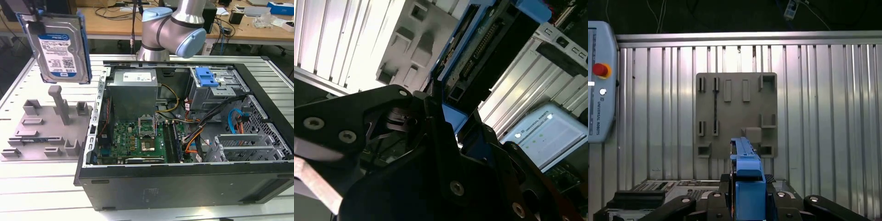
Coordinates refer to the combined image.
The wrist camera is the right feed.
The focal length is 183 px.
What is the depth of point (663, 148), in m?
0.473
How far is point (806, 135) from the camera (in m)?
0.472
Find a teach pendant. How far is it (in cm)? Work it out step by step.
Location: (599, 83)
Opposite edges: (602, 21), (602, 142)
Size in pixels = 142 - 21 = 121 px
Actual size ≈ 29.5 cm
Depth = focal length · actual size / size in pixels = 183 · 29.5 / 121 = 44.6 cm
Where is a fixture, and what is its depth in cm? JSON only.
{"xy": [735, 115], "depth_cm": 46.4}
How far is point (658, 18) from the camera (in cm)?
134.5
